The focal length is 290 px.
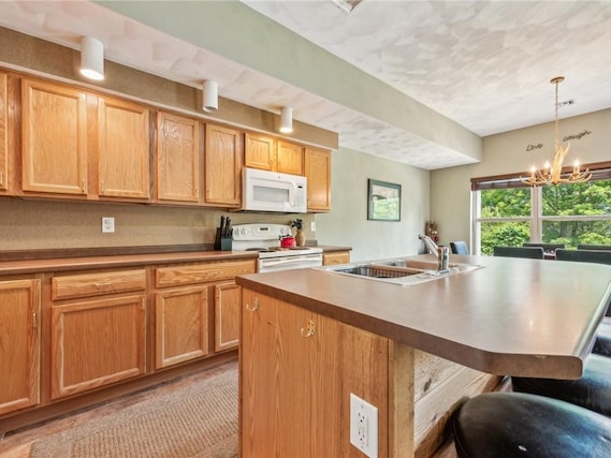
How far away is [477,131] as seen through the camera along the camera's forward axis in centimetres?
475

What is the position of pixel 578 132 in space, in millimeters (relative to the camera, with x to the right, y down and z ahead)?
(3802, -1347, 4102)

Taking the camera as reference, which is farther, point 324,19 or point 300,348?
point 324,19

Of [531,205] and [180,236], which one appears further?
[531,205]

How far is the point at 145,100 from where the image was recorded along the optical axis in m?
2.23

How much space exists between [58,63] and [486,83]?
3.84 meters

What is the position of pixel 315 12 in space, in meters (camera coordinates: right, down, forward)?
(0.07, -1.61, 2.16)

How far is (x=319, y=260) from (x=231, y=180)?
1.25 m

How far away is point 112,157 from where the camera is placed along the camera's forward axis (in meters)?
2.12

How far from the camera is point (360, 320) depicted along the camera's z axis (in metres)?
0.73

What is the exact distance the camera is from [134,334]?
200 cm

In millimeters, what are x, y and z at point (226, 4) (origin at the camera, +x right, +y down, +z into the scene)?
(-557, -1565, 2017)

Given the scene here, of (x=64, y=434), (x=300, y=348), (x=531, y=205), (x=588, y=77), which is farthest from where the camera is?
(x=531, y=205)

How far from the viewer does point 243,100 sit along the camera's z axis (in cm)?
273

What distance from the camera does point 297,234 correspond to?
11.8 ft

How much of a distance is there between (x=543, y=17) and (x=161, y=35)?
277cm

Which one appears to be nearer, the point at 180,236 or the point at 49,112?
the point at 49,112

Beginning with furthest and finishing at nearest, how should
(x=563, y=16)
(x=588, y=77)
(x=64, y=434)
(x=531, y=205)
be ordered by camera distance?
(x=531, y=205)
(x=588, y=77)
(x=563, y=16)
(x=64, y=434)

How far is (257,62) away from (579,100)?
13.1 ft

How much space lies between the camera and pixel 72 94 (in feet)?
6.43

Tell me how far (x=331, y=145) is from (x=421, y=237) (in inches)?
87.6

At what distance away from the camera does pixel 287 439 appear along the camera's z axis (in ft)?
3.25

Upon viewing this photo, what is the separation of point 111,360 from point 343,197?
335 centimetres
